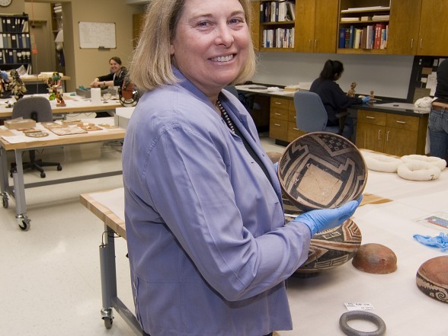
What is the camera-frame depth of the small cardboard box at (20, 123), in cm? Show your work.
Edges: (4, 124), (36, 122)
True size across the line of sight ~ 26.9 cm
Size in the image = sqrt((36 - 4)**2 + (124 - 122)**2) = 32 px
Focal length ~ 500 px
Depth = focal length * true size / size in the image = 500 * 26.9 / 32 = 420.3 cm
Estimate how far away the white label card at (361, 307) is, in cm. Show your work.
Edges: (344, 306), (374, 306)
True size across the line of sight ~ 7.9 cm
Size in the image = 374 - 344 = 30 px
Depth = focal length * true size / size in the image = 500 * 7.9 / 30 = 131.7 cm
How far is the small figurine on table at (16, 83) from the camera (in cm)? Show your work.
Edges: (10, 71), (23, 97)
True size across the line of sight ~ 30.5 cm
Size in the image = sqrt((23 - 10)**2 + (97 - 71)**2) = 29 px
Depth = focal length * true size / size in the image = 500 * 30.5 / 29 = 525.9 cm
